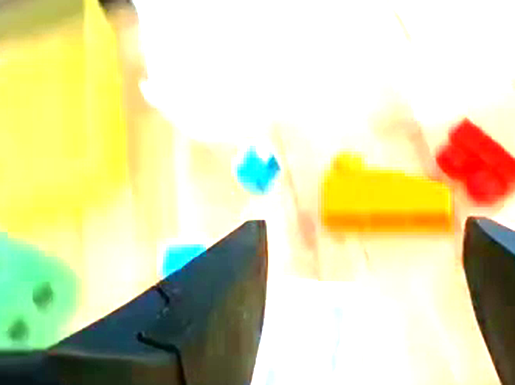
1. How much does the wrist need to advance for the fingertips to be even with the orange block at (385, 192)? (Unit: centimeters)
About 24 centimetres
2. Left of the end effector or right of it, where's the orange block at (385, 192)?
Right
